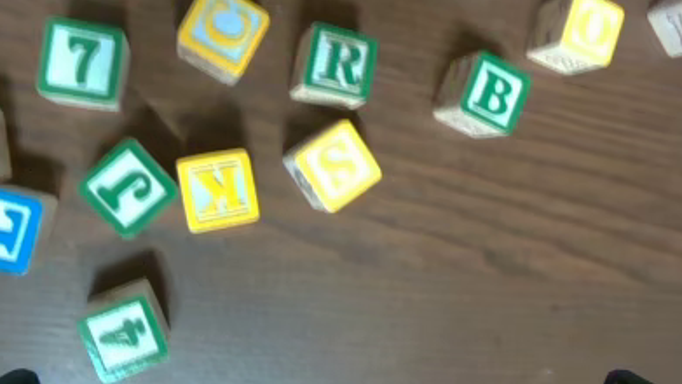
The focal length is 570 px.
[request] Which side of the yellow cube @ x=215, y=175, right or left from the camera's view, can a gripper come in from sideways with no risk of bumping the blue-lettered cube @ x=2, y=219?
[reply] right
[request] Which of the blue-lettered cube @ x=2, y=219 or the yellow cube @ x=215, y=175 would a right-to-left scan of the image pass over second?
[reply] the blue-lettered cube
